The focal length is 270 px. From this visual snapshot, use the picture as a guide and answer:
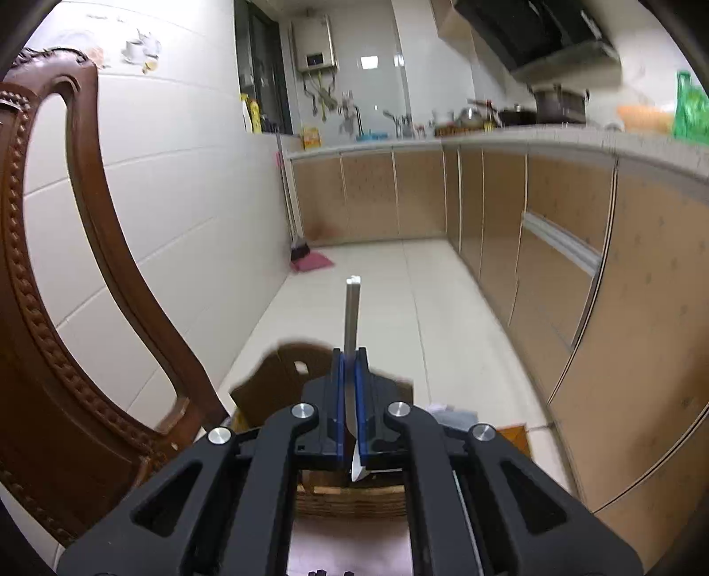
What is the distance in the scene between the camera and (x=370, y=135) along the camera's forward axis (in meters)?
1.870

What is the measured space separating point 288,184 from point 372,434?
190.7 cm

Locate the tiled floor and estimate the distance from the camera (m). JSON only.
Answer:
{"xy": [399, 288], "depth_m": 1.473}

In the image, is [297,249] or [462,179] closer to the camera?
[462,179]

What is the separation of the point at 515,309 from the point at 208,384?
99.9 centimetres

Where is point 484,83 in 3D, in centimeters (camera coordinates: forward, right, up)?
(145.2, 101.2, 154.4)

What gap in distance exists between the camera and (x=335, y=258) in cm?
196.3

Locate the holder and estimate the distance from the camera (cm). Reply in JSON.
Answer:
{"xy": [284, 377], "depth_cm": 17.5}

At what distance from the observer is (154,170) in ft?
2.104

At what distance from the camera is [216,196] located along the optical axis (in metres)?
1.004

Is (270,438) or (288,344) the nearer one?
(270,438)

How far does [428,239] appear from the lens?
6.759 feet

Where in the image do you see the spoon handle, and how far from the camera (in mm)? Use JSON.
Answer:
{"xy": [352, 310], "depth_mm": 110}

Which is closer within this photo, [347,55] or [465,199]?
[465,199]

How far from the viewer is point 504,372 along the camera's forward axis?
83.7 centimetres

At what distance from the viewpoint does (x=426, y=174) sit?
1811 millimetres

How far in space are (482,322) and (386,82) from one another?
2094mm

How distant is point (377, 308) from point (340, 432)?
1267 mm

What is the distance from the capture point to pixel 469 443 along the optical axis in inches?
2.54

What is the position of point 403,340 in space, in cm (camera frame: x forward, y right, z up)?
(110.4, 21.8, -21.9)
